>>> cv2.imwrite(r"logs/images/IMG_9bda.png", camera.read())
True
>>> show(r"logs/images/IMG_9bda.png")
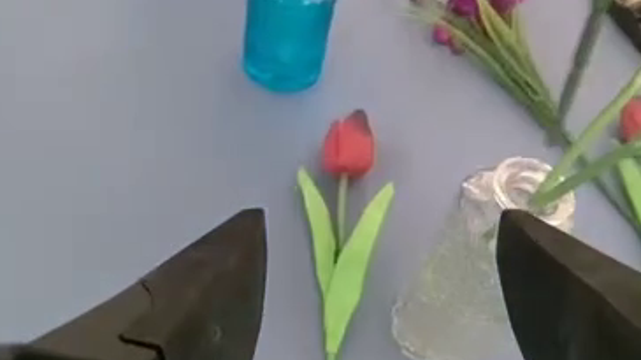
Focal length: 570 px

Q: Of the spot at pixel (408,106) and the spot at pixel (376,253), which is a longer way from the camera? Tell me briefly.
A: Probably the spot at pixel (408,106).
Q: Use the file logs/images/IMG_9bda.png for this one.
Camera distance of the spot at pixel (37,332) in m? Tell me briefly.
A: 0.29 m or so.
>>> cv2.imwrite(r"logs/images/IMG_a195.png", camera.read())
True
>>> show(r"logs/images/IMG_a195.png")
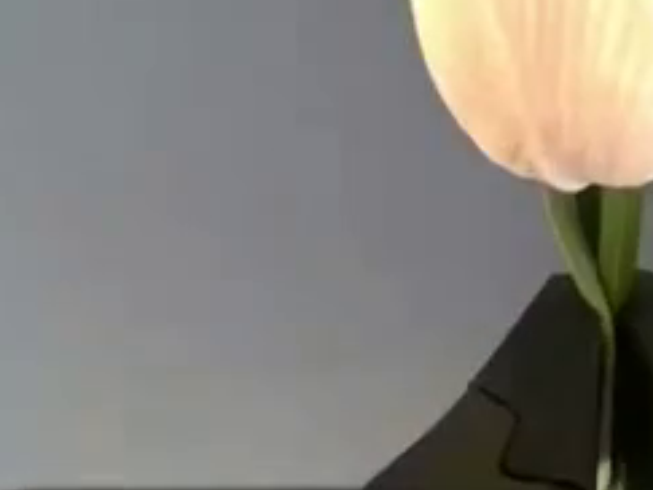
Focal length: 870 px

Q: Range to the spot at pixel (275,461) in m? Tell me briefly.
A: I'd estimate 0.17 m.
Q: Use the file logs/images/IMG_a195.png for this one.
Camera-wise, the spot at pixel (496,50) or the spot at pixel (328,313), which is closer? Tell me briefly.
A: It looks like the spot at pixel (496,50) is nearer.
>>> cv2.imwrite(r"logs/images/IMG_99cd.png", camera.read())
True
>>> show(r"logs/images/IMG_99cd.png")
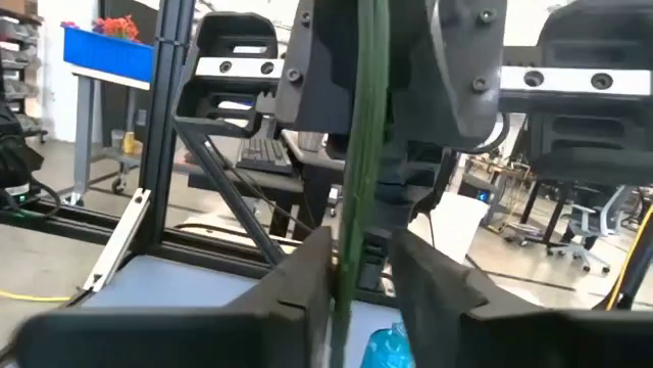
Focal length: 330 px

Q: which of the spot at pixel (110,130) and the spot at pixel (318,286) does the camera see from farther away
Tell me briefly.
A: My answer is the spot at pixel (110,130).
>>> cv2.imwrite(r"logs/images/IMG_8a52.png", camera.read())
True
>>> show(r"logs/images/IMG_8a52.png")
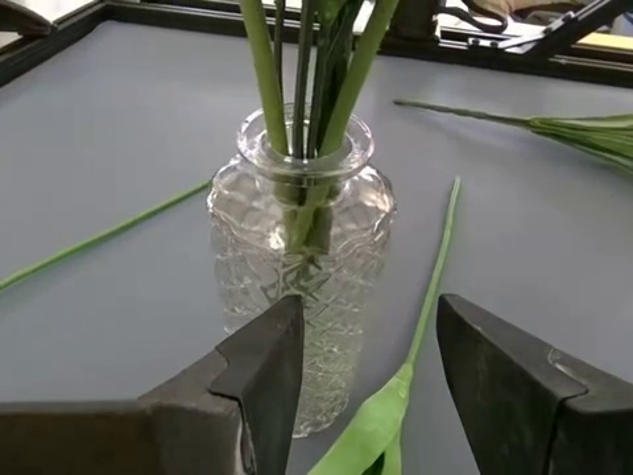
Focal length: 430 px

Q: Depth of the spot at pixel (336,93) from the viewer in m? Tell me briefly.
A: Depth: 0.10 m.
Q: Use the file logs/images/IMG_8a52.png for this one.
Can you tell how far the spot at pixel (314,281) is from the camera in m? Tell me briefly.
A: About 0.12 m.
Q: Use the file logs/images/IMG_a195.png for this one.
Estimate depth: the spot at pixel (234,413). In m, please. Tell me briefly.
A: About 0.16 m.
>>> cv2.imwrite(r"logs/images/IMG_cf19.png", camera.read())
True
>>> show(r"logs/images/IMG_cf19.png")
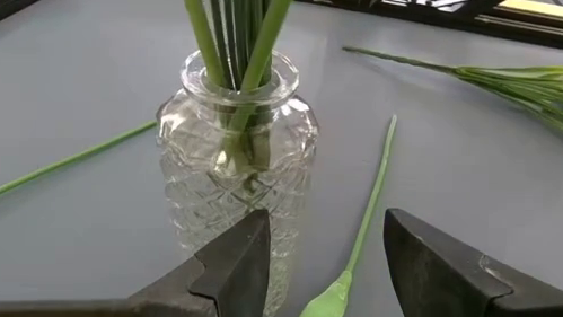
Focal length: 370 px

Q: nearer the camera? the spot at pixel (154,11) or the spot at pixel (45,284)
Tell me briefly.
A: the spot at pixel (45,284)
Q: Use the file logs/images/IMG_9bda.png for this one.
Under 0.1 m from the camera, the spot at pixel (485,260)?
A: Nope
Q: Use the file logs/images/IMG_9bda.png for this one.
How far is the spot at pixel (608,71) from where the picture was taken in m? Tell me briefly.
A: Its depth is about 0.52 m.
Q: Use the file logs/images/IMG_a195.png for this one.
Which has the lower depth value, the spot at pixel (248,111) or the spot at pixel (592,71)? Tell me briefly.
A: The spot at pixel (592,71) is the nearer one.
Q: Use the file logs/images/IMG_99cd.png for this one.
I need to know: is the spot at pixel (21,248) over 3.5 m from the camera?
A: Nope
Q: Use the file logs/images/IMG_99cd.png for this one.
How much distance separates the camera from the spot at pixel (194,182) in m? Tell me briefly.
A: 0.81 m or so.
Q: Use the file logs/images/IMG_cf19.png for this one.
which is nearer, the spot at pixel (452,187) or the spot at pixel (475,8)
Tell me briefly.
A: The spot at pixel (452,187), it seems.
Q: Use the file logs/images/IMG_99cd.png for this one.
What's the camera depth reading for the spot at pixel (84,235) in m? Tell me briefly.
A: Looks like 0.51 m.
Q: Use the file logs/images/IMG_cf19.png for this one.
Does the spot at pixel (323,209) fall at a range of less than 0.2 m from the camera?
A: Nope
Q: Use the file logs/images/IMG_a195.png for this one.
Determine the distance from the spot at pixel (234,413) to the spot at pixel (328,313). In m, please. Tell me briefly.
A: Around 0.03 m, point to point.
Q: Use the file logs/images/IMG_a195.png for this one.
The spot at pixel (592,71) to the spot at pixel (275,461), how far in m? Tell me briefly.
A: 0.11 m
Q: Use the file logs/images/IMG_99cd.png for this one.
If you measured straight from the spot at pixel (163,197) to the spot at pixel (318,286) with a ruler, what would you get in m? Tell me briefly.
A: approx 0.50 m
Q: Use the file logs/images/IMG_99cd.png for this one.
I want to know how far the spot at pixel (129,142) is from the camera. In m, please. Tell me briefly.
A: Depth: 2.63 m.
